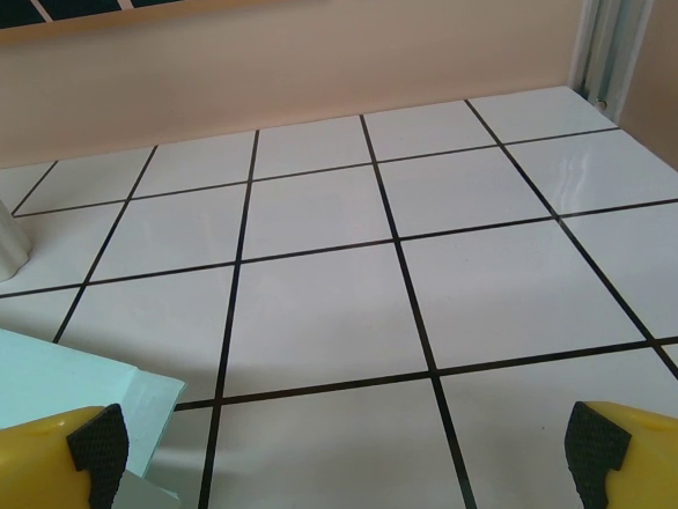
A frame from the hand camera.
How far does the camera sit from pixel <35, 138>?
(A) 86.7 cm (B) 46.6 cm
Answer: B
For my depth test, please say which of pixel <150, 273> and pixel <270, 407> is the farther object.
(A) pixel <270, 407> (B) pixel <150, 273>
Answer: B
Now determine: pixel <636, 175> or pixel <97, 126>, which is farther from the camera?
(A) pixel <636, 175> (B) pixel <97, 126>
Answer: B
How far is pixel <150, 273> from pixel <343, 368>?
(A) 7.1 cm (B) 14.8 cm
Answer: B
Can you tell how far pixel <343, 368> is from the camera?
(A) 10.7 cm (B) 43.3 cm (C) 21.5 cm (D) 87.3 cm
Answer: C
